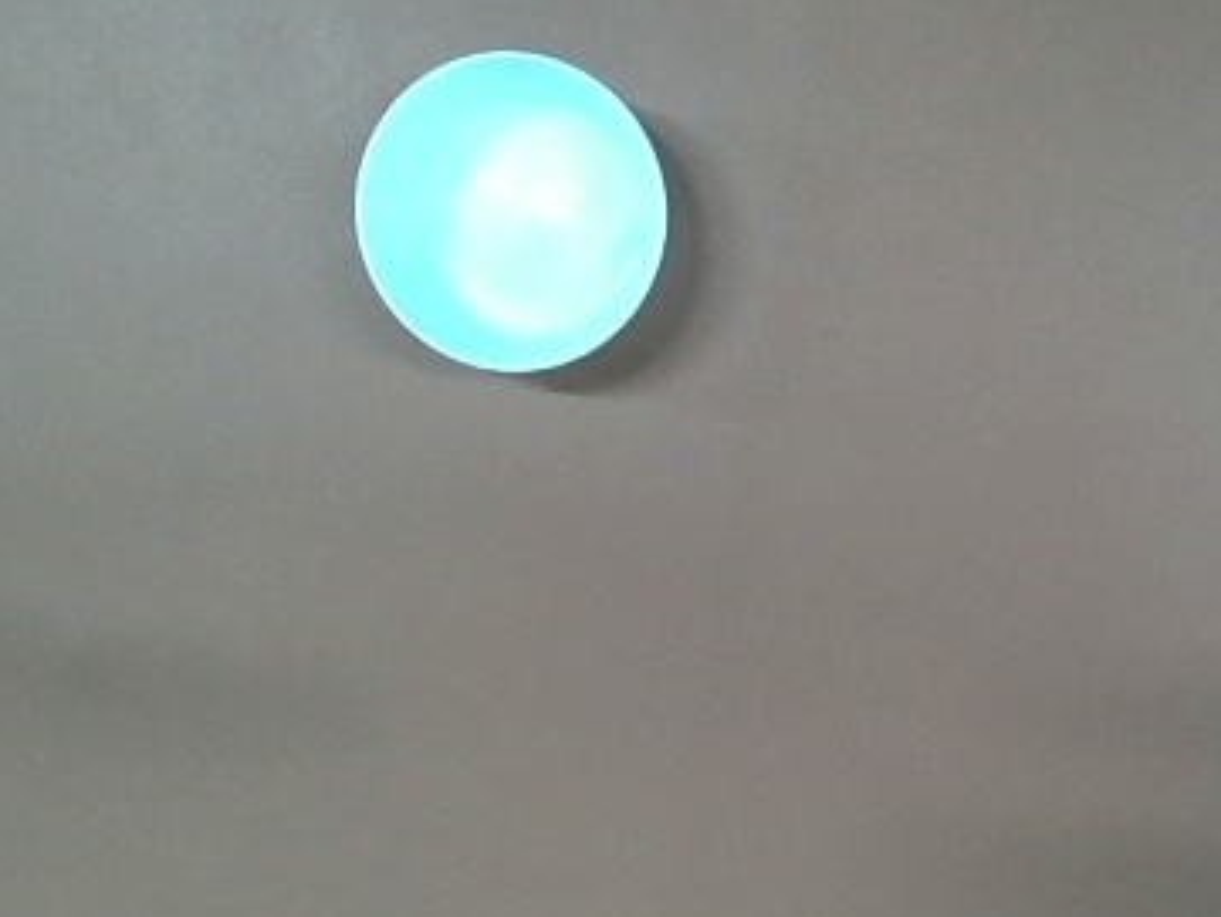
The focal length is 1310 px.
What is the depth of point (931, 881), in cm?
57.6
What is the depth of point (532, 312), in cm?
54.0
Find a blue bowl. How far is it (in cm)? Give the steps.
Location: (512, 191)
Opposite edges: (510, 52), (510, 370)
Apparent span = 370 - 52 = 318 px
Real span ≈ 12.1 cm
Depth = focal length × real span / apparent span = 1310 × 12.1 / 318 = 49.8 cm
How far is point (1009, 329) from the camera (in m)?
0.542
